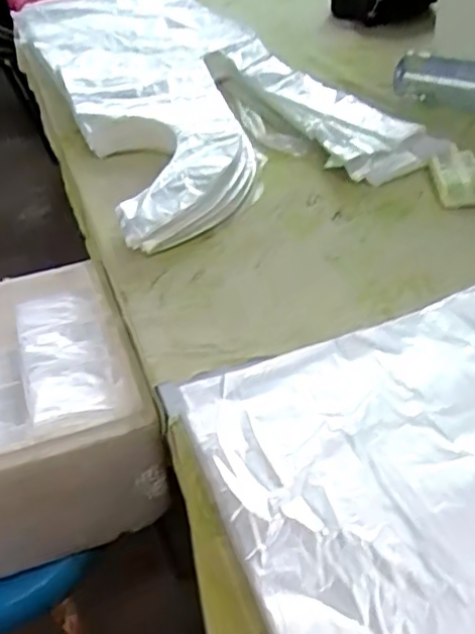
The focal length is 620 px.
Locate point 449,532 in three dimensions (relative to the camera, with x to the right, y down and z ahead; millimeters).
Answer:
(122, 124, 353)

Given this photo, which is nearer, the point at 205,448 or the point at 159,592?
the point at 205,448

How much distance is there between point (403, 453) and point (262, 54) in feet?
2.428

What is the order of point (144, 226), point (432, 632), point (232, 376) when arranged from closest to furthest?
point (432, 632), point (232, 376), point (144, 226)

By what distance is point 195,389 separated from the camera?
0.450 meters

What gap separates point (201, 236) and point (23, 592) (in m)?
0.389

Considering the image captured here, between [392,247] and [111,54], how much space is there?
69.9cm

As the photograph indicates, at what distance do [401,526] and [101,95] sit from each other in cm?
73.8

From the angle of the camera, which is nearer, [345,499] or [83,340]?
[345,499]

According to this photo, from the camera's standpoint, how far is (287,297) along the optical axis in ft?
1.822

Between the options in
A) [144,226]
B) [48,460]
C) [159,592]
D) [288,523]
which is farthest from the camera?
[159,592]

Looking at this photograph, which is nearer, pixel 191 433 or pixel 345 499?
pixel 345 499

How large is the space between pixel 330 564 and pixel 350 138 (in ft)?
1.639

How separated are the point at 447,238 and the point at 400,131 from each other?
174 mm

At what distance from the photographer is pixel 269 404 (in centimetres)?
43.4

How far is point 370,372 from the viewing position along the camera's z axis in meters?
0.441

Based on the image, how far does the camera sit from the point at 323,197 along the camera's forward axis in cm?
67.6

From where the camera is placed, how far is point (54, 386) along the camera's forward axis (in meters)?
0.569

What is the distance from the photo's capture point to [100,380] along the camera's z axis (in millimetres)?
574

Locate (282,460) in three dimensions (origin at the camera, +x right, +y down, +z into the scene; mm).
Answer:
(29, 93, 397)

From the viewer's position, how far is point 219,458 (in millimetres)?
401

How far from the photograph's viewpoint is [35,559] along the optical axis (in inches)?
23.06

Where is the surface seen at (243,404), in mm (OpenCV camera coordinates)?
(4, 62, 439)
